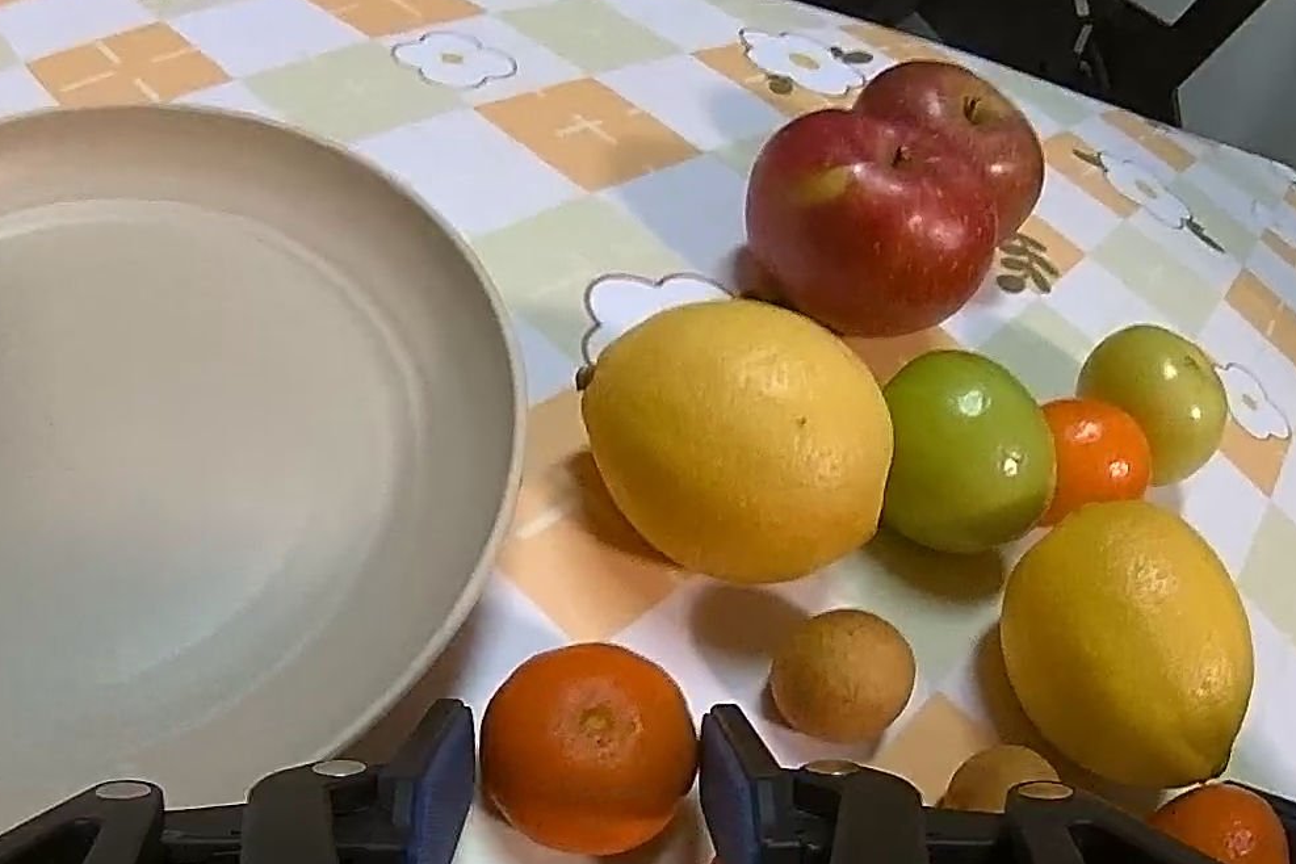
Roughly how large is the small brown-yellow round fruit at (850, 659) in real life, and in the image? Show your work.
True size ≈ 2.6 cm
Opposite edges: (812, 736), (873, 615)
Size in pixels = √((873 − 812)² + (736 − 615)²) = 136 px
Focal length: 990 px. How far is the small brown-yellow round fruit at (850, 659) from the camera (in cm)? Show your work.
Depth = focal length × true size / size in pixels = 990 × 2.6 / 136 = 18.9 cm
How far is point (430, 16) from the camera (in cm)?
33.6
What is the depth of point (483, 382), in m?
0.200
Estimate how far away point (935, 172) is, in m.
0.233
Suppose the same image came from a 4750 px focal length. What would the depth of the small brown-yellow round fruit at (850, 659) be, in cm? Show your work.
Depth = focal length × true size / size in pixels = 4750 × 2.6 / 136 = 90.8 cm
